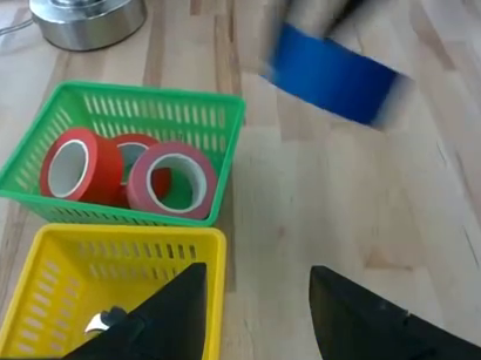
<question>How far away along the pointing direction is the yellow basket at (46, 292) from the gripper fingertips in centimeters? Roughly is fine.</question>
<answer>10 cm.</answer>
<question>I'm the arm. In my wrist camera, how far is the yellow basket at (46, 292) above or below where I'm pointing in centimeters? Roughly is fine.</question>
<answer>Down by 7 cm.</answer>
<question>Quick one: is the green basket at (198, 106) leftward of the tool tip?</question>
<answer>Yes.</answer>
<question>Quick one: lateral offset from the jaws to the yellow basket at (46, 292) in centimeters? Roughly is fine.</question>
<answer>Left by 12 cm.</answer>
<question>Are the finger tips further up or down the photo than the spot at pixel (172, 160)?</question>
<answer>Down.</answer>
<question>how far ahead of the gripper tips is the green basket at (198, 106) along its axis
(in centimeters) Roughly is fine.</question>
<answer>20 cm.</answer>
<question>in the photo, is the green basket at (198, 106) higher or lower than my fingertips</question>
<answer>Higher.</answer>
